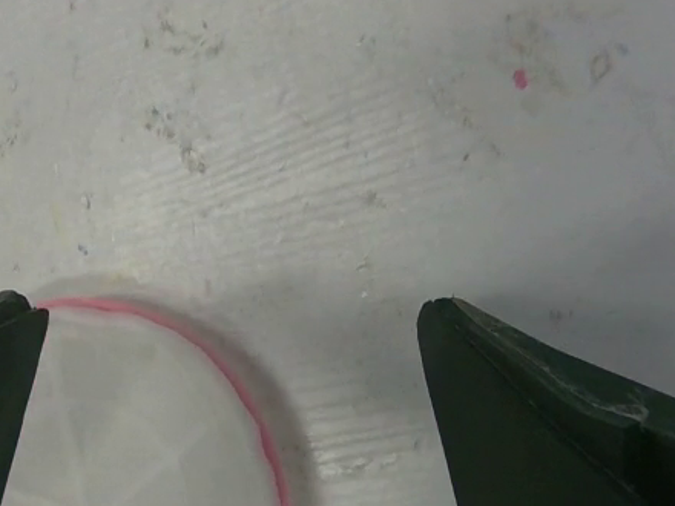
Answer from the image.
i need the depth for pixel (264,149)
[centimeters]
About 20.7 cm

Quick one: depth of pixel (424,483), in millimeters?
About 204 mm

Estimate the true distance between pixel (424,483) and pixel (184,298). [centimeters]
About 9.2 cm

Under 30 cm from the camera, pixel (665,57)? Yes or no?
Yes

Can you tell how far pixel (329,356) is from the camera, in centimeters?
About 20.7 cm

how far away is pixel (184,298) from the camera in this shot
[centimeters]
About 21.5 cm

